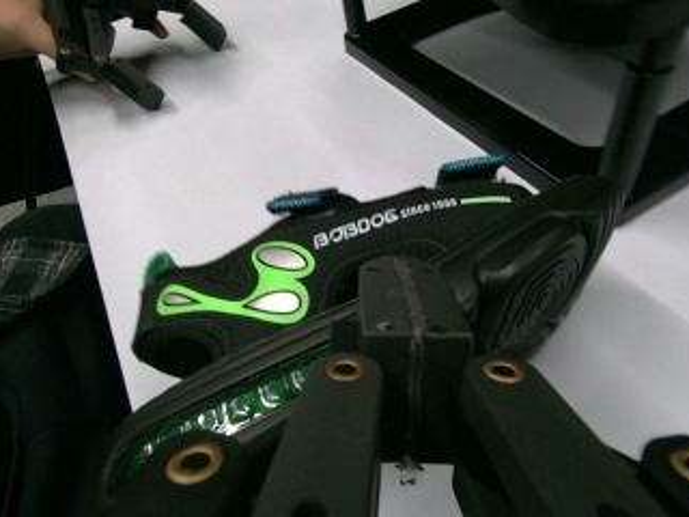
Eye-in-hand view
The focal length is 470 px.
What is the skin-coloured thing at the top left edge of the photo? A person's hand
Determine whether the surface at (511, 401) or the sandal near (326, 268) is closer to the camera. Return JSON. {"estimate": "surface at (511, 401)"}
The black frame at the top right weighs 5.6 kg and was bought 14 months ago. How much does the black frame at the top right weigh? The black frame weighs 5.6 kg.
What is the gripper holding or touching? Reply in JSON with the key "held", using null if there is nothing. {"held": "black-and-green sandal"}
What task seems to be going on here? A gripper seems to be picking up or moving a sandal on a white table.
